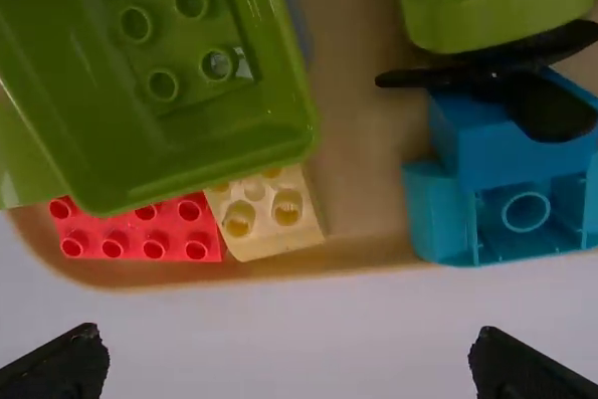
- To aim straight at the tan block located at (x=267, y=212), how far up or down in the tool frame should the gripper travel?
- The TCP, moving up or down in the tool frame to center on the tan block located at (x=267, y=212), needs to go 1.4 cm up.
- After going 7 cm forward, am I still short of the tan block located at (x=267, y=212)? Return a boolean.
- false
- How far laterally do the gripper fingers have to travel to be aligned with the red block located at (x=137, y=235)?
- For the fingers to line up with the red block located at (x=137, y=235), the hand should shift 5.6 cm to the left.
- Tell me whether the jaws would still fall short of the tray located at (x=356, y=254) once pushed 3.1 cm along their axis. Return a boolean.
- true
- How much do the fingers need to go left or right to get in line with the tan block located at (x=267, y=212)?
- To be in line with the tan block located at (x=267, y=212), the fingertips should slide 0.6 cm to the left.
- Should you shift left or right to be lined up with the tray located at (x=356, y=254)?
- To line up with the tray located at (x=356, y=254), the gripper must shift right.
